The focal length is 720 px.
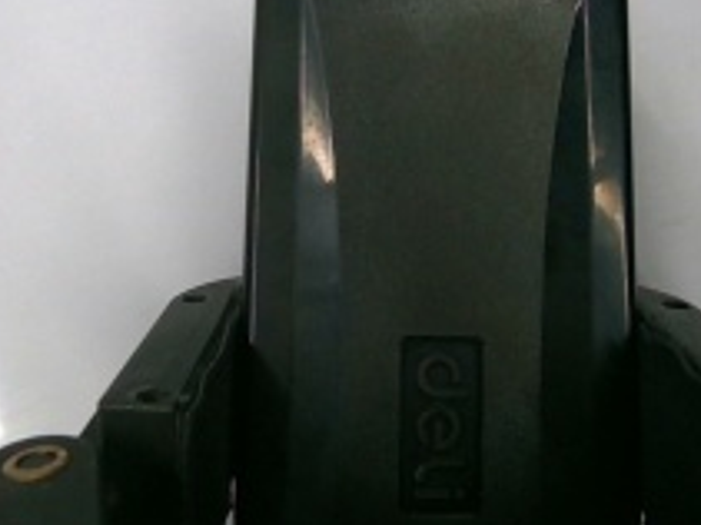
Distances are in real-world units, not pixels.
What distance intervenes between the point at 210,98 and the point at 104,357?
1.80 inches

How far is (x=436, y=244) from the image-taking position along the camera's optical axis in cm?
8.0

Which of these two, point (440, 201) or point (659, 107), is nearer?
point (440, 201)

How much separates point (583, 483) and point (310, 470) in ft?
0.09

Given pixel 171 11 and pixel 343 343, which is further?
pixel 171 11

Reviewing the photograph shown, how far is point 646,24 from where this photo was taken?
0.439 ft

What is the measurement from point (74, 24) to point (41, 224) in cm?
3.4

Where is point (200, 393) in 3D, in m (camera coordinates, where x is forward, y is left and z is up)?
(0.067, 0.014, -0.012)

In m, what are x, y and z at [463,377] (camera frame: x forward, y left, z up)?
(0.076, -0.012, -0.012)

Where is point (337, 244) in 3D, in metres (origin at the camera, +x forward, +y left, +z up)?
(0.080, 0.001, 0.002)

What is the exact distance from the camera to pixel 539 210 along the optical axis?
8.1 cm

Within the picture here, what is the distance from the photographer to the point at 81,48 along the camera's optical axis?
120mm

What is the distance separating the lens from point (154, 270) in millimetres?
116

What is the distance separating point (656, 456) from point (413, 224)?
3.5 cm

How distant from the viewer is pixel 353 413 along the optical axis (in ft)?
0.25

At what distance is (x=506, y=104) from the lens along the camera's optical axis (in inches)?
3.25

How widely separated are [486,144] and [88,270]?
0.222ft

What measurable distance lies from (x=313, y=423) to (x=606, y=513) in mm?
32

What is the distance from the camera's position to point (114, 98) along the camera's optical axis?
0.12 meters

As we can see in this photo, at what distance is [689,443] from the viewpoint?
0.227 ft

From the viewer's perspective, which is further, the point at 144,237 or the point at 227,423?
the point at 144,237
